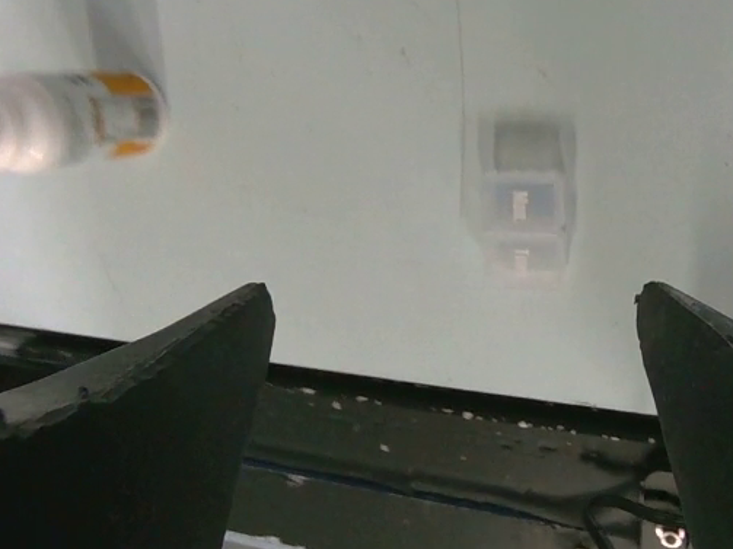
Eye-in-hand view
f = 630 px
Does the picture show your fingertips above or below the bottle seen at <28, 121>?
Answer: below
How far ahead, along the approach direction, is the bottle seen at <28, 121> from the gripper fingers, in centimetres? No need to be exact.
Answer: 14
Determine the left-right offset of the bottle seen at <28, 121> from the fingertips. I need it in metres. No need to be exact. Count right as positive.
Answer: -0.20
